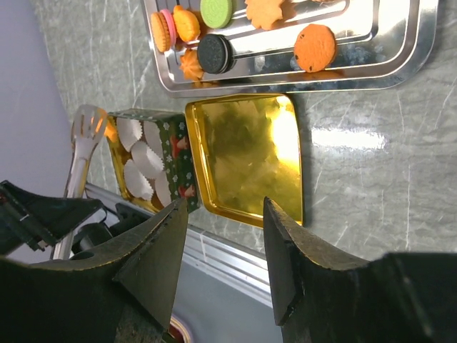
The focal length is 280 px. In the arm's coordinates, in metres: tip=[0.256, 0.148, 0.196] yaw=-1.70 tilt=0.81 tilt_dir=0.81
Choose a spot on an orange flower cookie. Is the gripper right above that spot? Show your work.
Orange flower cookie: at (262, 12)
Where the gripper would land: (352, 129)
Gap right in the picture: about -0.100 m
Gap up in the picture: about 0.106 m
Picture right, in the arm's axes = (cos(yaw), sin(yaw)) = (cos(-1.70), sin(-1.70)) = (-0.129, -0.992)
Picture up, in the arm's axes = (-sin(yaw), cos(yaw)) = (0.992, -0.129)
Move = gap right * picture right + gap up * picture up = -0.100 * (-0.129, -0.992) + 0.106 * (0.992, -0.129) = (0.118, 0.086) m
New position = tip + move = (0.256, 0.148) + (0.118, 0.086) = (0.374, 0.234) m
Distance to move = sqrt(0.118^2 + 0.086^2) = 0.146 m
Lined up (within 0.02 m)? 0.146 >= 0.02, so no
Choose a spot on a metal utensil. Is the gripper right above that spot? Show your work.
Metal utensil: at (91, 118)
Where the gripper would land: (352, 129)
Gap right in the picture: about -0.310 m
Gap up in the picture: about -0.014 m, ignoring height (the point only appears above the landing spot because of the viewpoint)
Picture right, in the arm's axes = (cos(yaw), sin(yaw)) = (cos(-1.70), sin(-1.70)) = (-0.129, -0.992)
Picture up, in the arm's axes = (-sin(yaw), cos(yaw)) = (0.992, -0.129)
Move = gap right * picture right + gap up * picture up = -0.310 * (-0.129, -0.992) + (-0.014) * (0.992, -0.129) = (0.026, 0.309) m
New position = tip + move = (0.256, 0.148) + (0.026, 0.309) = (0.282, 0.457) m
Distance to move = sqrt(0.026^2 + 0.309^2) = 0.310 m
Lined up (within 0.02 m)? 0.310 >= 0.02, so no
